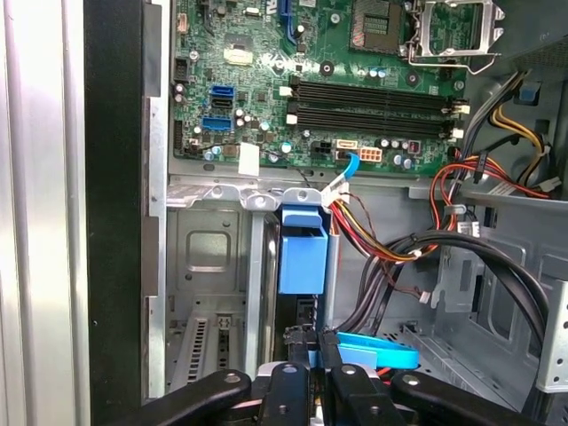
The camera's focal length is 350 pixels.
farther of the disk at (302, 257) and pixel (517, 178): pixel (517, 178)
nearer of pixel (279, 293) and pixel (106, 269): pixel (106, 269)
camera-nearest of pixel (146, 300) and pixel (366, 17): pixel (146, 300)
